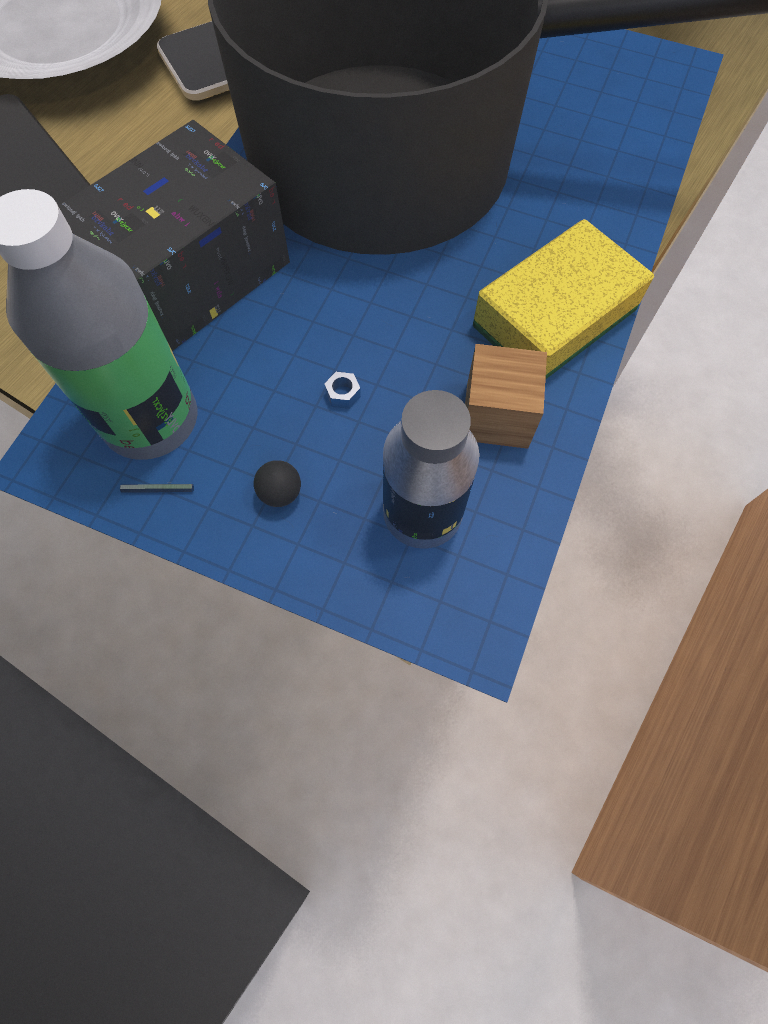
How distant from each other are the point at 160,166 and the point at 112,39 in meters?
0.240

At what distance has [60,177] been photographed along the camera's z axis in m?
0.473

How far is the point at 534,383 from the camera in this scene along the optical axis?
0.367 meters

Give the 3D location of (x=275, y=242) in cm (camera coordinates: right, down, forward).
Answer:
(-7.0, -17.5, 42.6)

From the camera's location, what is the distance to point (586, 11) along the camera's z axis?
0.377 meters

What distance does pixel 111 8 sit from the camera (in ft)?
1.814

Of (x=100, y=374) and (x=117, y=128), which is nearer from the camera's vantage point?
(x=100, y=374)

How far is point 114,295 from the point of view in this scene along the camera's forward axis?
0.295 m

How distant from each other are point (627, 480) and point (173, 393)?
3.671 ft

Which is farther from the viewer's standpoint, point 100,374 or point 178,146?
point 178,146

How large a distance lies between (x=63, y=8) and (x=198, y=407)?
41.7 centimetres

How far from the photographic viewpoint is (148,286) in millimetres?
372

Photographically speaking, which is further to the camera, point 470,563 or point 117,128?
point 117,128

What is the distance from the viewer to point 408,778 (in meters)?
1.098

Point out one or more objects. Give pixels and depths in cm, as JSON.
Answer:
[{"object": "sponge", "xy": [562, 296], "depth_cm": 39.9}]

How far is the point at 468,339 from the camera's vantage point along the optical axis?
1.403 feet

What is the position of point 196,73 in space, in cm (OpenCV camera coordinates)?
(-14.7, -34.3, 51.3)

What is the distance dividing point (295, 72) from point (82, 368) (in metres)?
0.341
